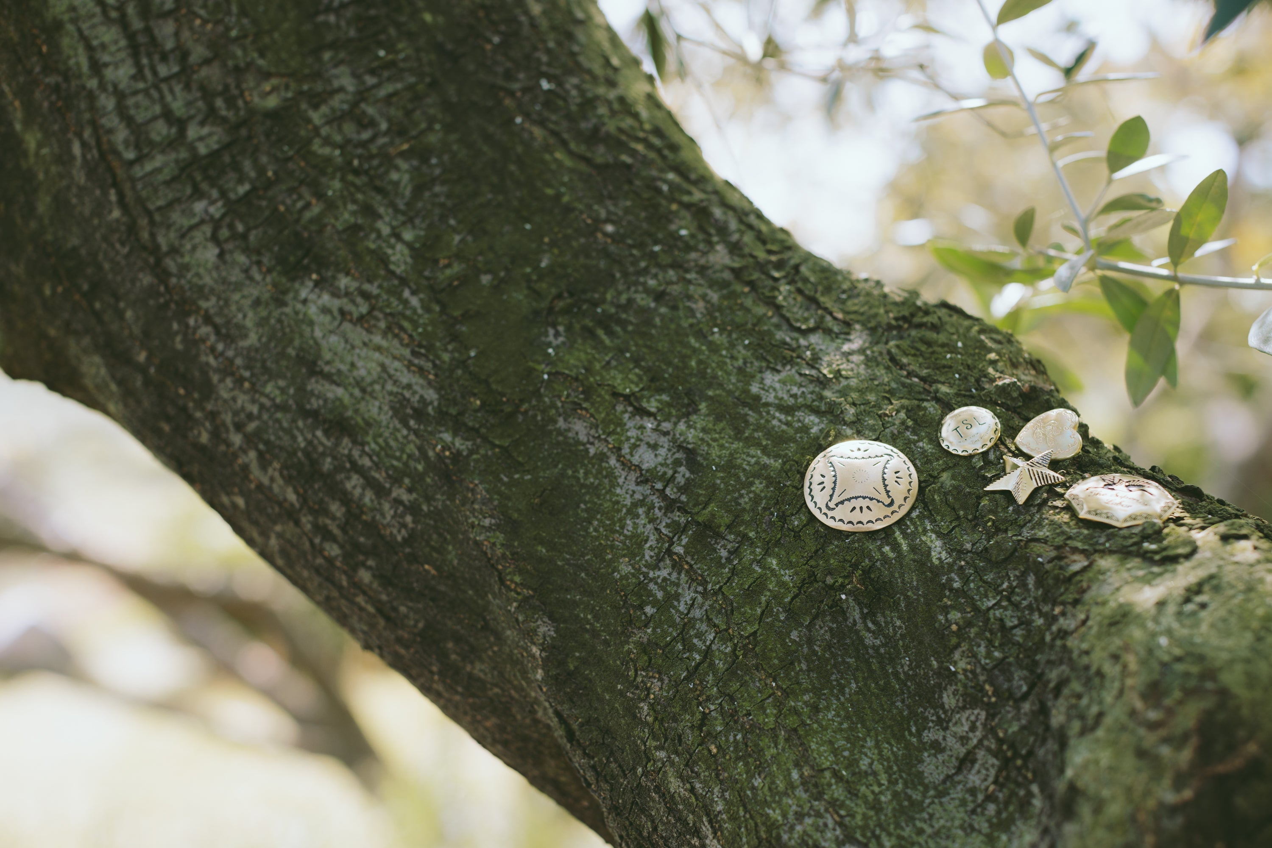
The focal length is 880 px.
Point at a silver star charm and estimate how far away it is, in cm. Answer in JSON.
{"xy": [1025, 476], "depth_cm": 27.1}
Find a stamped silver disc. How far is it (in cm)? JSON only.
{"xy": [1121, 500], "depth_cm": 25.5}
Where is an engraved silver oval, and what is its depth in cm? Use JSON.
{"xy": [860, 486], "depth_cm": 27.4}
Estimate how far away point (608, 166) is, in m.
0.35
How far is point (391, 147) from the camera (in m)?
0.34
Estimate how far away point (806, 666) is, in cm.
26.1
